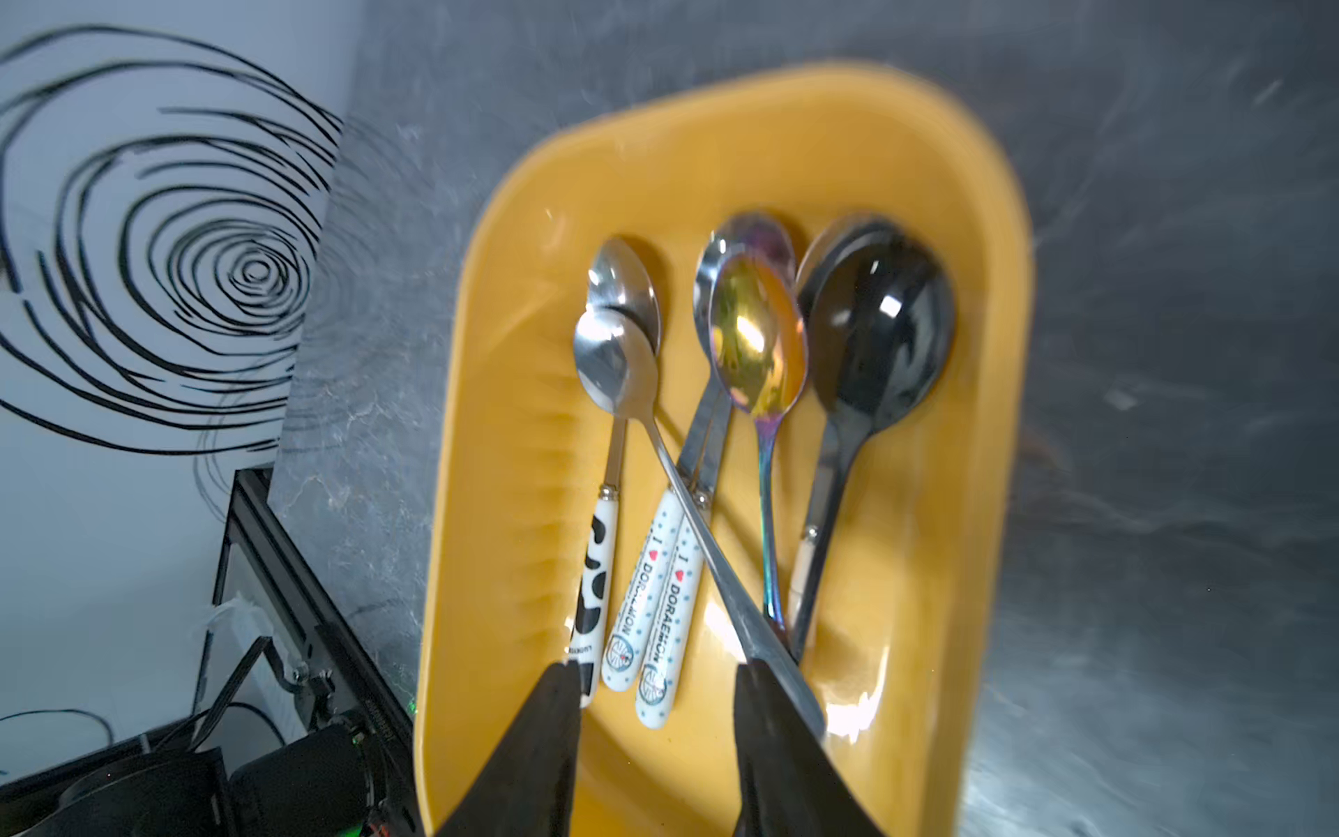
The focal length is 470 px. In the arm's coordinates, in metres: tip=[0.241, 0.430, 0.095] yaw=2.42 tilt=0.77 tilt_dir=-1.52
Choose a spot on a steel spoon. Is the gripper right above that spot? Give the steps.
Steel spoon: at (760, 350)
Where the gripper would land: (780, 595)
Offset right in the image ≈ -0.002 m
Offset up in the image ≈ 0.073 m
Image right, in the arm's axes = (cos(yaw), sin(yaw)) = (cos(2.42), sin(2.42)) = (-0.751, 0.661)
Image up, in the arm's axes = (-sin(yaw), cos(yaw)) = (-0.661, -0.751)
Move = offset right * image right + offset up * image up = -0.002 * (-0.751, 0.661) + 0.073 * (-0.661, -0.751) = (-0.047, -0.056) m
Goal = tip + move = (0.241, 0.430) + (-0.047, -0.056) = (0.194, 0.374) m
Distance to move = sqrt((-0.047)^2 + (-0.056)^2) = 0.073 m
Lined up (within 0.02 m)? 0.073 >= 0.02, so no
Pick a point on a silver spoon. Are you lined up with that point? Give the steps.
Silver spoon: at (621, 289)
Where the gripper would land: (780, 595)
Offset right in the image ≈ -0.061 m
Offset up in the image ≈ 0.103 m
Image right, in the arm's axes = (cos(yaw), sin(yaw)) = (cos(2.42), sin(2.42)) = (-0.751, 0.661)
Image up, in the arm's axes = (-sin(yaw), cos(yaw)) = (-0.661, -0.751)
Move = offset right * image right + offset up * image up = -0.061 * (-0.751, 0.661) + 0.103 * (-0.661, -0.751) = (-0.022, -0.118) m
Goal = tip + move = (0.241, 0.430) + (-0.022, -0.118) = (0.219, 0.312) m
Distance to move = sqrt((-0.022)^2 + (-0.118)^2) = 0.120 m
Lined up (within 0.02 m)? 0.120 >= 0.02, so no
